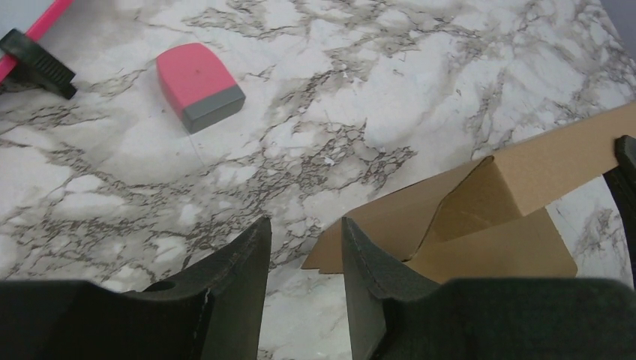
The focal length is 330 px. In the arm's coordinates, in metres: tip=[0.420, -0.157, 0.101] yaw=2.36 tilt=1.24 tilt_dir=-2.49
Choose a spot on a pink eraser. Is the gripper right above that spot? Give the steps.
Pink eraser: pixel (204, 94)
Spot straight below the gripper: (262, 249)
Offset right in the picture: about -0.051 m
Offset up in the picture: about 0.094 m
Picture right, in the arm's axes = (cos(yaw), sin(yaw)) = (cos(2.36), sin(2.36)) = (-0.710, 0.704)
Picture up, in the arm's axes = (-sin(yaw), cos(yaw)) = (-0.704, -0.710)
Move = offset right * picture right + offset up * picture up = -0.051 * (-0.710, 0.704) + 0.094 * (-0.704, -0.710) = (-0.030, -0.103) m
Goal = tip + move = (0.420, -0.157) + (-0.030, -0.103) = (0.390, -0.260) m
Distance to move = sqrt((-0.030)^2 + (-0.103)^2) = 0.107 m
Lined up (within 0.02 m)? 0.107 >= 0.02, so no
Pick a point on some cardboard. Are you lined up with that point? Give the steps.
Cardboard: pixel (464, 224)
Spot straight below the gripper: (262, 249)
Offset right in the picture: about 0.074 m
Offset up in the picture: about 0.002 m
Picture right, in the arm's axes = (cos(yaw), sin(yaw)) = (cos(2.36), sin(2.36)) = (-0.710, 0.704)
Picture up, in the arm's axes = (-sin(yaw), cos(yaw)) = (-0.704, -0.710)
Move = offset right * picture right + offset up * picture up = 0.074 * (-0.710, 0.704) + 0.002 * (-0.704, -0.710) = (-0.054, 0.051) m
Goal = tip + move = (0.420, -0.157) + (-0.054, 0.051) = (0.366, -0.106) m
Distance to move = sqrt((-0.054)^2 + 0.051^2) = 0.074 m
Lined up (within 0.02 m)? 0.074 >= 0.02, so no
